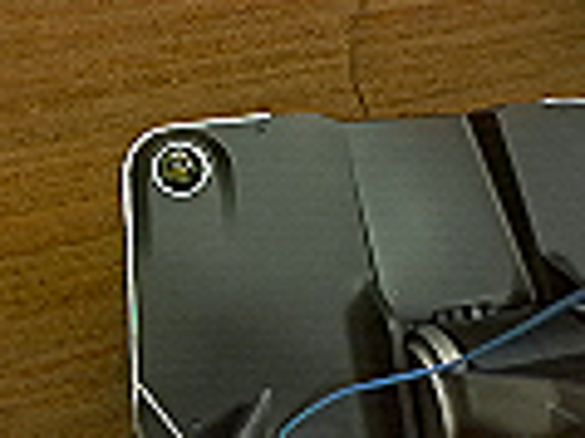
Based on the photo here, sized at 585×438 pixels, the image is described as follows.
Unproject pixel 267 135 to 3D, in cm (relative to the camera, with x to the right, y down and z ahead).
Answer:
(-2.5, -8.9, 47.9)

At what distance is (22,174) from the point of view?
70.8cm

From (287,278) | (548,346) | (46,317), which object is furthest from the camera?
(46,317)

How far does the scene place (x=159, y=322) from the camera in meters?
0.419

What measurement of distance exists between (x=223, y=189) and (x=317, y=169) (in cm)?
9.9

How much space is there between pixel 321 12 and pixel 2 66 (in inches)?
20.62

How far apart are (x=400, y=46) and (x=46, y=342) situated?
0.751 meters

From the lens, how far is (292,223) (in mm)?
454

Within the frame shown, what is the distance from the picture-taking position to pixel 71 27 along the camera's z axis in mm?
751

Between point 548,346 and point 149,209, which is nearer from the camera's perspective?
point 548,346

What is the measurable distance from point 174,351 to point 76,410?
347 millimetres

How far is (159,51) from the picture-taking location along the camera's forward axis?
76.0 centimetres

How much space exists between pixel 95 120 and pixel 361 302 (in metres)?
0.536

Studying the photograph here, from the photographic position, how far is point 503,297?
0.473 metres

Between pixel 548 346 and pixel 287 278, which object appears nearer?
pixel 548 346

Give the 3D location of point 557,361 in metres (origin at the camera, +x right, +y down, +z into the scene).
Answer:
(0.188, 0.101, 0.300)

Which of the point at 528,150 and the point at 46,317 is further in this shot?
the point at 46,317

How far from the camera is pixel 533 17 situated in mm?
851

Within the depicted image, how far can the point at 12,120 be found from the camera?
2.358 feet

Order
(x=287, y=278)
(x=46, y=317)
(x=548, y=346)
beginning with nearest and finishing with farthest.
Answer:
(x=548, y=346), (x=287, y=278), (x=46, y=317)

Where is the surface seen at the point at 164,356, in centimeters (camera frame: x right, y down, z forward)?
(-11.4, 12.4, 41.1)

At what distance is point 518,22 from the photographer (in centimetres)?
84.6

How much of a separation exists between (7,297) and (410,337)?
58.6 cm
